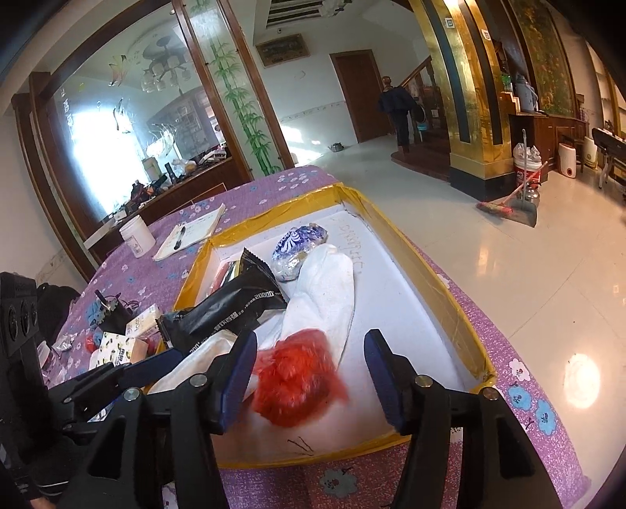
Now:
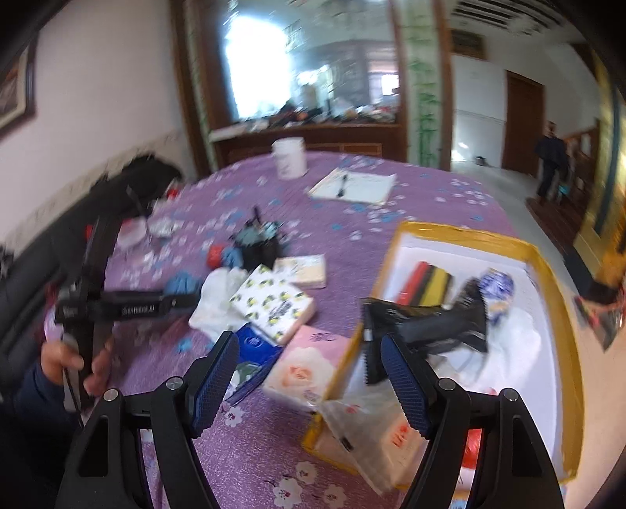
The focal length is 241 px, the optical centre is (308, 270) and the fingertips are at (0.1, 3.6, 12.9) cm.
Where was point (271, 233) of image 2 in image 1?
[114, 305]
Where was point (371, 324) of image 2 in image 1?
[168, 335]
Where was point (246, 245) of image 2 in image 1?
[100, 323]
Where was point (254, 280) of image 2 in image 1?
[102, 345]
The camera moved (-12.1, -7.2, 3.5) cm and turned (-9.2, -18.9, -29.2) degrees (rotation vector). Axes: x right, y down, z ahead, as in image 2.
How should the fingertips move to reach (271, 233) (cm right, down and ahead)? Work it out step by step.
In image 1: (114, 305)
Lens distortion: too large to triangulate
Depth by eye ≈ 31.1 cm
Right of the camera = (x - centre x) * depth / focal length = (271 - 308) * 31.1 / 241 = -4.8 cm
Down from the camera = (y - centre y) * depth / focal length = (233 - 270) * 31.1 / 241 = -4.8 cm
Offset = (right, down, depth) - fingertips = (-4.8, -4.8, 31.1) - (0.1, 3.6, 12.9) = (-4.9, -8.4, 18.2) cm
Would closing now pinch that exact spot? no
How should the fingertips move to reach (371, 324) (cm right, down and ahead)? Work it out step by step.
In image 1: (168, 335)
Lens distortion: too large to triangulate
Depth by eye ≈ 19.3 cm
Right of the camera ≈ 5.3 cm
Down from the camera ≈ 4.5 cm
Offset = (right, down, depth) - fingertips = (5.3, 4.5, 19.3) - (0.1, 3.6, 12.9) = (5.2, 0.9, 6.4) cm
Would closing now pinch that exact spot? no
